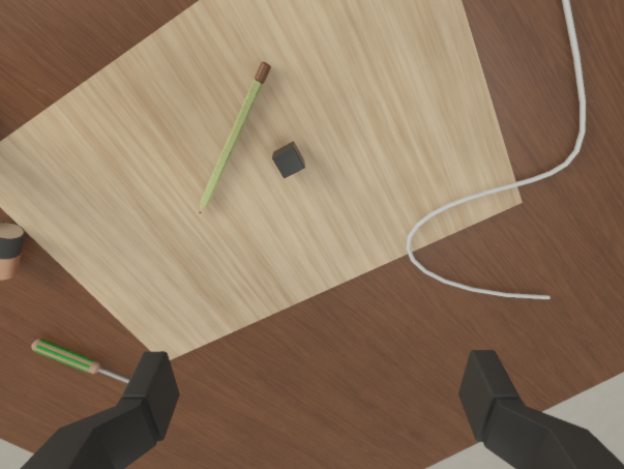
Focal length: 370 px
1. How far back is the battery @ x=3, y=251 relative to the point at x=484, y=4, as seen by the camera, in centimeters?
6 centimeters.
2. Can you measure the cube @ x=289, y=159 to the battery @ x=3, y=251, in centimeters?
27 centimeters.
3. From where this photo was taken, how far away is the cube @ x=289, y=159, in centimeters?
30 centimeters.
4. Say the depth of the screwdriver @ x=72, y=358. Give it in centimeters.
42 centimeters.
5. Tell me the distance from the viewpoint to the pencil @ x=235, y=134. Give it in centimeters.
30 centimeters.
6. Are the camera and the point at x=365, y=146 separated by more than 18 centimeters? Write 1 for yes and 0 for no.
1
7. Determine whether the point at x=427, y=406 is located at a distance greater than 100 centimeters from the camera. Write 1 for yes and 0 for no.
0
